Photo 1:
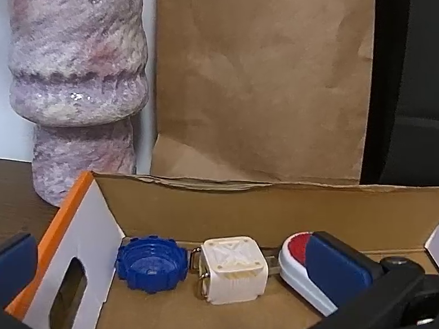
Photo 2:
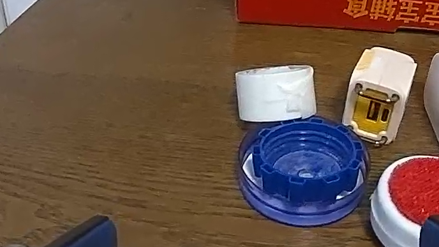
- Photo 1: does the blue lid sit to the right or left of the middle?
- left
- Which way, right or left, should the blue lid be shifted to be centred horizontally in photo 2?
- left
